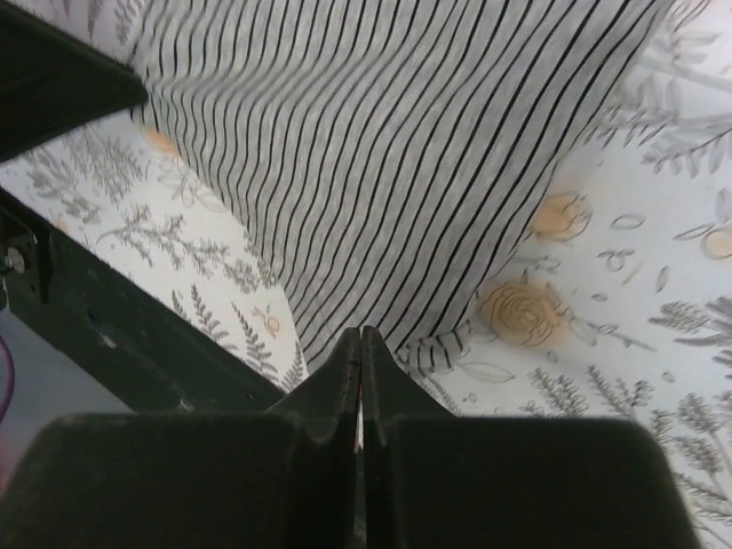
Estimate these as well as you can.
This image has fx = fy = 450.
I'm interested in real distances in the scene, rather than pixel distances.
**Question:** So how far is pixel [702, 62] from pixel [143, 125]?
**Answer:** 0.229 meters

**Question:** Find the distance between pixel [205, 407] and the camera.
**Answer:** 0.293 meters

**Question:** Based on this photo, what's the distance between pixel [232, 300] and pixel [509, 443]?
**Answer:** 0.225 meters

